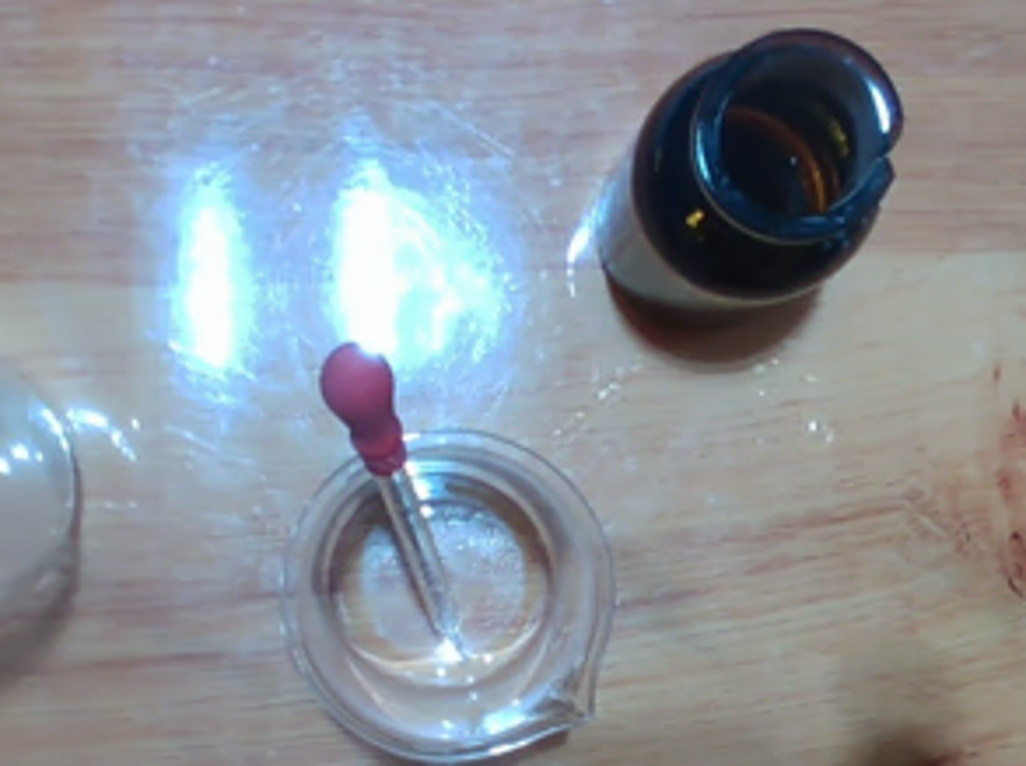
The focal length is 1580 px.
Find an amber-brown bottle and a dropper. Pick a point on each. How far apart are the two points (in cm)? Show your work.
Amber-brown bottle: pixel (751, 187), depth ≈ 32.7 cm
Dropper: pixel (351, 379), depth ≈ 30.0 cm
Difference in the image plane ≈ 9.2 cm
Depth difference = 32.7 - 30.0 = 2.7 cm
Total distance = √(difference in the image plane² + depth difference²) = √(9.2² + 2.7²) = 9.6 cm
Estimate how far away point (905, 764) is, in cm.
42.5
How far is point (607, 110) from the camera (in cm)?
42.1
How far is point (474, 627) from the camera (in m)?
0.423
